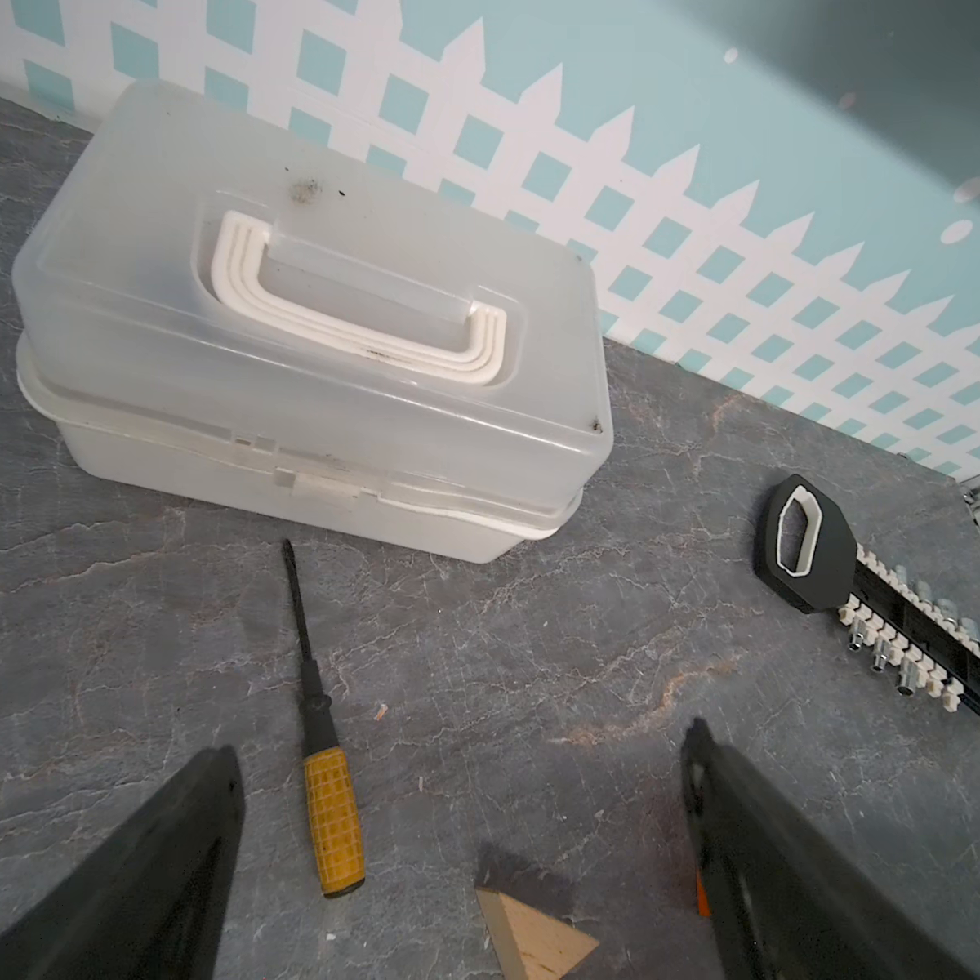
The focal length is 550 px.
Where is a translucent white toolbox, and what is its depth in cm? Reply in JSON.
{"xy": [305, 345], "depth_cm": 21.8}
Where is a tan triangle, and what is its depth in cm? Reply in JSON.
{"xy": [539, 947], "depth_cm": 25.0}
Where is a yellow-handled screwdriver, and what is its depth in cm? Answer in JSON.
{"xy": [331, 798], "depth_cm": 25.0}
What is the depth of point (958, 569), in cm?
60.3
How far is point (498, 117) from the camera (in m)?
0.405
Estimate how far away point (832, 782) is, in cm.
39.9
